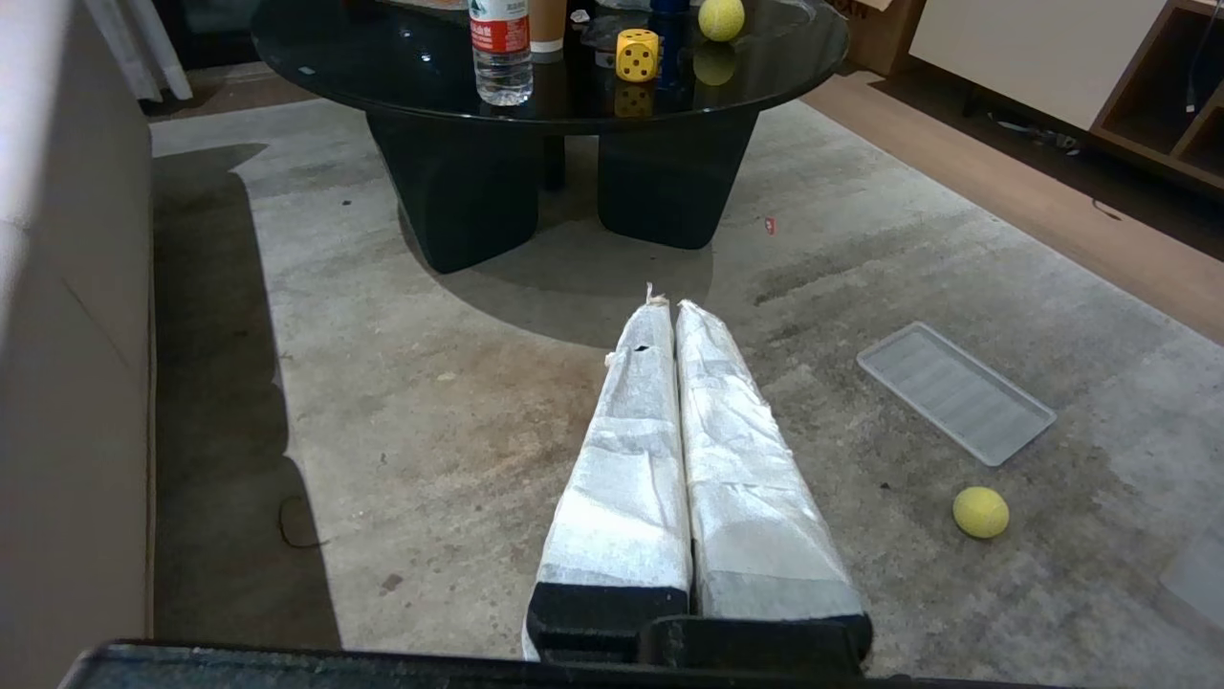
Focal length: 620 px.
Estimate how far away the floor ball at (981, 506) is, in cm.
79.5
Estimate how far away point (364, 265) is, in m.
1.194
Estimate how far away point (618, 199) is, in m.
1.235
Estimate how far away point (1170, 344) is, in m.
1.129
